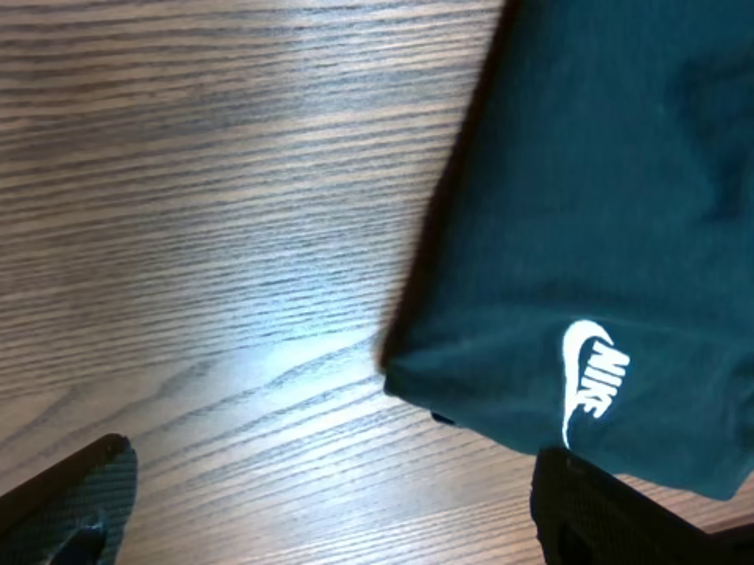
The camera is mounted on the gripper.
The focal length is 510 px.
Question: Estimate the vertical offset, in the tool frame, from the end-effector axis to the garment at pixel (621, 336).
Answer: Down 2.6 centimetres

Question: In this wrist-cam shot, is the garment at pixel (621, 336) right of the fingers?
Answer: Yes

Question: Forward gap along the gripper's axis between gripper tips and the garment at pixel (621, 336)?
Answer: 8.7 centimetres

